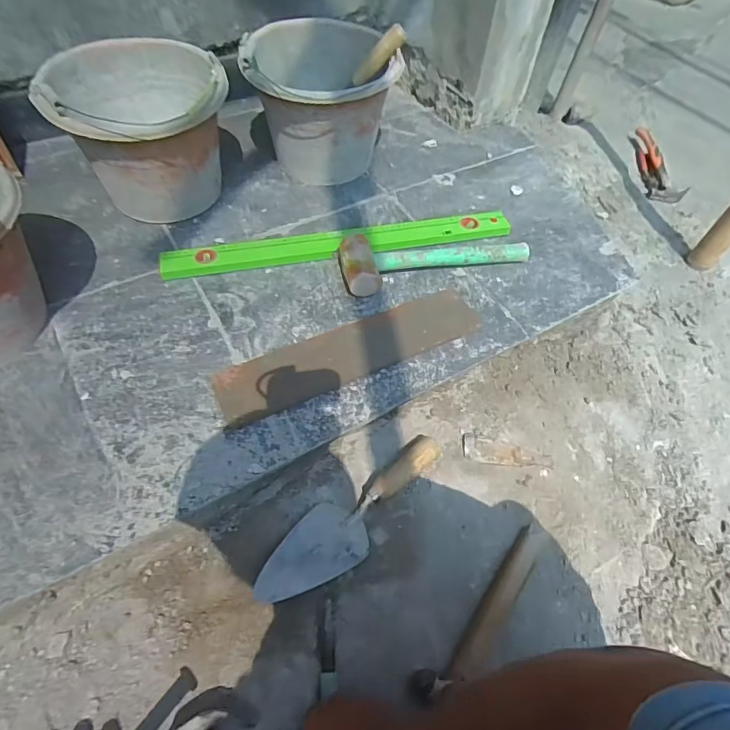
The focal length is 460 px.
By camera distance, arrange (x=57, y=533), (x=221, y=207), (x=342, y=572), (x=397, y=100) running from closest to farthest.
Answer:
(x=57, y=533)
(x=342, y=572)
(x=221, y=207)
(x=397, y=100)

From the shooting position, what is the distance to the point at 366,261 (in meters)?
0.705

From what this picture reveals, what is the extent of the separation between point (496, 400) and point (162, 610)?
1.832 feet

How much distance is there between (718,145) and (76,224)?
192.8cm

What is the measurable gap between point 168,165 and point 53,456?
45.3 centimetres

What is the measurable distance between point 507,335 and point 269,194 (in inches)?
20.32

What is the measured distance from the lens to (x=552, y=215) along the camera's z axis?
88.9 centimetres

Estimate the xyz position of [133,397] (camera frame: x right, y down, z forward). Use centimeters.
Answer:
(-30.3, 4.3, 60.9)

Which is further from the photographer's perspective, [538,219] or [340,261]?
[538,219]

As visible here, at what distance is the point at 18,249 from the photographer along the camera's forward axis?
594 mm

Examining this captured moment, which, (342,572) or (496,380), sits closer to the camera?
(342,572)

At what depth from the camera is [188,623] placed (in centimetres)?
55.3

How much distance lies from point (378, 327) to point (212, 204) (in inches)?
16.26

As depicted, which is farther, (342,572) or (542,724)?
(342,572)

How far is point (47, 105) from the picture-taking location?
0.646m

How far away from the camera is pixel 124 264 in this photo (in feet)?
2.464

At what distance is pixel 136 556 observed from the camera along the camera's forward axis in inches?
21.63

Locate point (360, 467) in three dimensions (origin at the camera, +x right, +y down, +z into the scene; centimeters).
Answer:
(-0.7, 15.2, 68.9)

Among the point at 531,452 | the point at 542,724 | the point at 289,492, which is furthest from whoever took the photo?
the point at 531,452

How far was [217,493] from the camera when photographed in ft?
1.802

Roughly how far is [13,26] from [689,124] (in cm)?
198.1

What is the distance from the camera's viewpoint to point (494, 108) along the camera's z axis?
1045 mm

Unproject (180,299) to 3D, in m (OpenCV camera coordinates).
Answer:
(-0.286, -0.101, 0.718)
